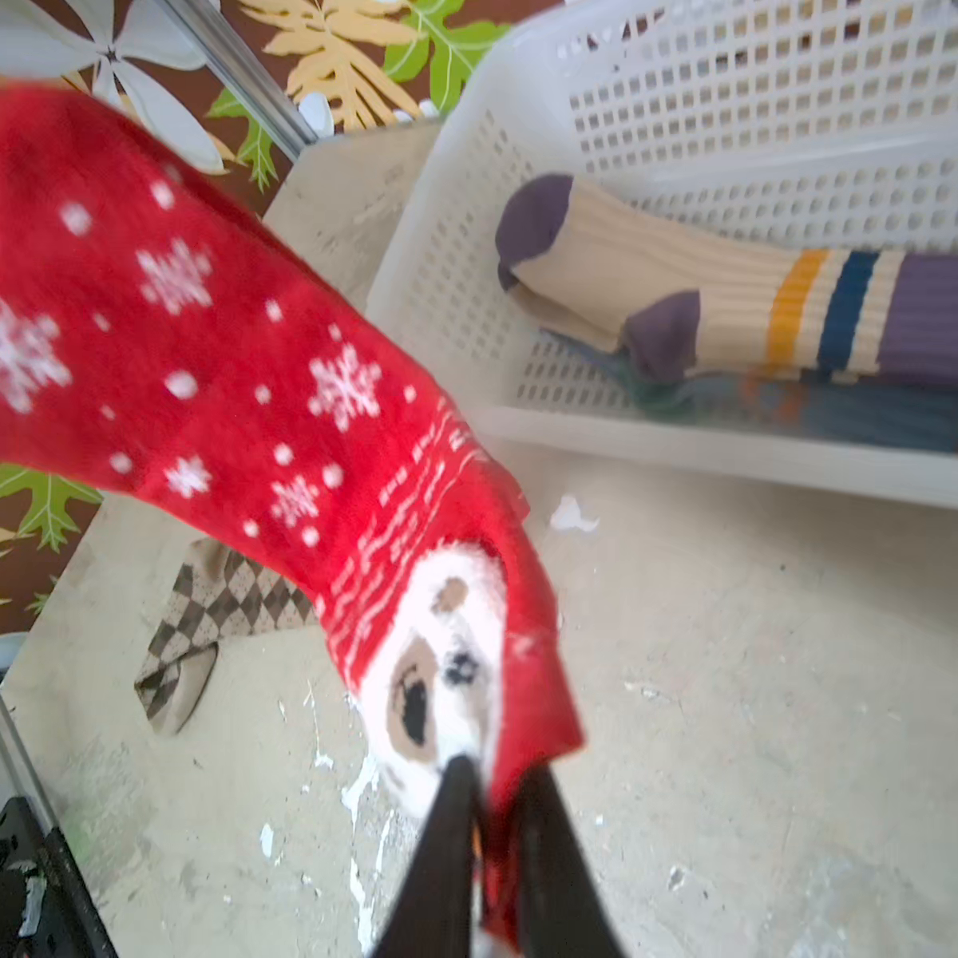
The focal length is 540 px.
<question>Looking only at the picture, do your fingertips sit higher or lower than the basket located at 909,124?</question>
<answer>The fingertips are lower in the picture.</answer>
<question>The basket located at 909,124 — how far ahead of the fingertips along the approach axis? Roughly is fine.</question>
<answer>Around 28 centimetres forward.</answer>
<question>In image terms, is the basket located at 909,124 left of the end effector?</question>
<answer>No.</answer>
